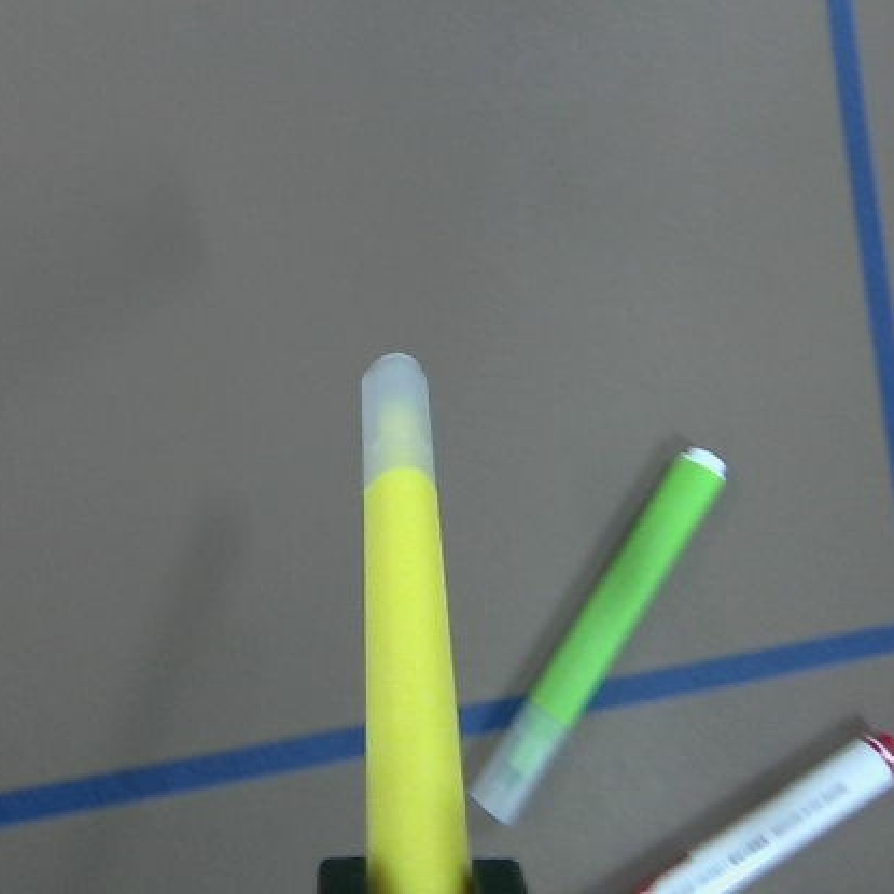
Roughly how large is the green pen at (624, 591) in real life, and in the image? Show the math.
Real size ≈ 14.0 cm
Edges: (488, 810), (712, 452)
Size in the image = √((712 − 488)² + (810 − 452)²) = 422 px
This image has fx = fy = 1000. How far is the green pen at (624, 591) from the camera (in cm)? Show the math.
Depth = focal length × real size ÷ size in the image = 1000 × 14.0 ÷ 422 = 33.2 cm
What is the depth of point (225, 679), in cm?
32.0
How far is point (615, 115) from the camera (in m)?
0.344
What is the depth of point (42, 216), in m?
0.310
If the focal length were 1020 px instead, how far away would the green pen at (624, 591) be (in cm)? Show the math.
Depth = focal length × real size ÷ size in the image = 1020 × 14.0 ÷ 422 = 33.8 cm
